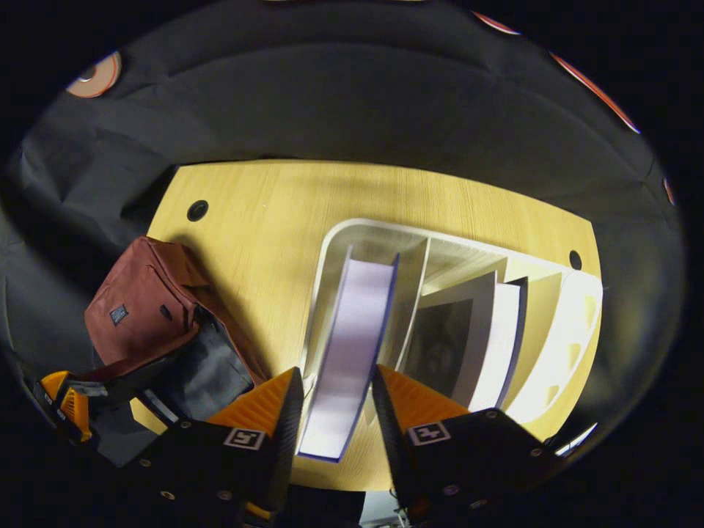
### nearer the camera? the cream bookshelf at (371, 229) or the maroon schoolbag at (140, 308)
The cream bookshelf.

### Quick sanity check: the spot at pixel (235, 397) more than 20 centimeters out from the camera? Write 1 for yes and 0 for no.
1

